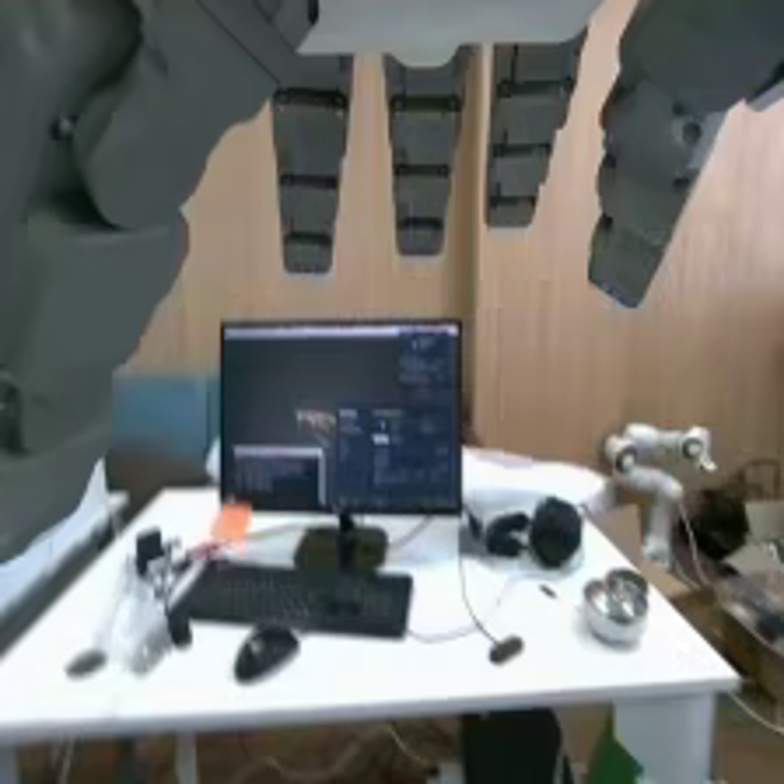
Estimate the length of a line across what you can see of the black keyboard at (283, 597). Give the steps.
Actual span ≈ 41.4 cm
Edges: (195, 590), (408, 607)
Span in pixels = √((408 - 195)² + (607 - 590)²) = 214 px
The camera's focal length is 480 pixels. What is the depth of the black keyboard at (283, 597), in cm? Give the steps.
Depth = focal length · actual span / span in pixels = 480 · 41.4 / 214 = 92.9 cm
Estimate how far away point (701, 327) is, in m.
2.697
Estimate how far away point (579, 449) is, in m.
2.638
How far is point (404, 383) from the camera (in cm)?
104.4
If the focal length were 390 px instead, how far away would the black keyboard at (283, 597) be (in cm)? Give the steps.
Depth = focal length · actual span / span in pixels = 390 · 41.4 / 214 = 75.4 cm
